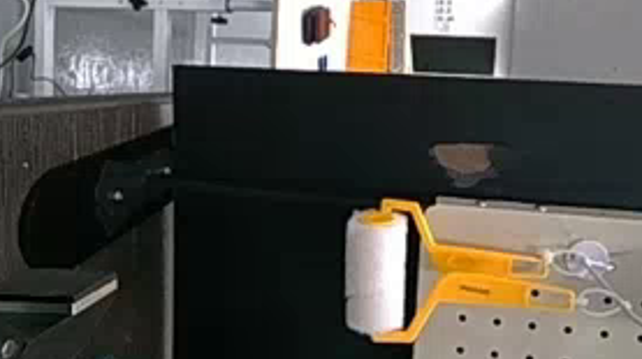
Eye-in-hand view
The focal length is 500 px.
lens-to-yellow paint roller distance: 0.347 meters
